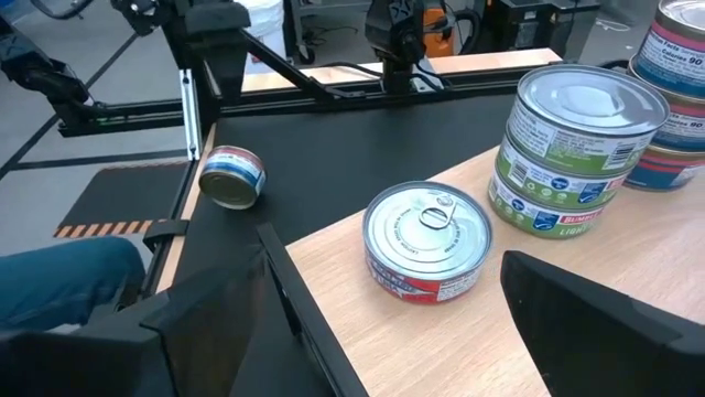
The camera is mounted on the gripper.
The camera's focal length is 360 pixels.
Input: Align with the single can: left or right? Tell me briefly.
Output: Should be right.
Input: fingertips to the single can, forward component along the tool axis only? Tell me briefly.
Output: The single can is 11.5 centimeters ahead.
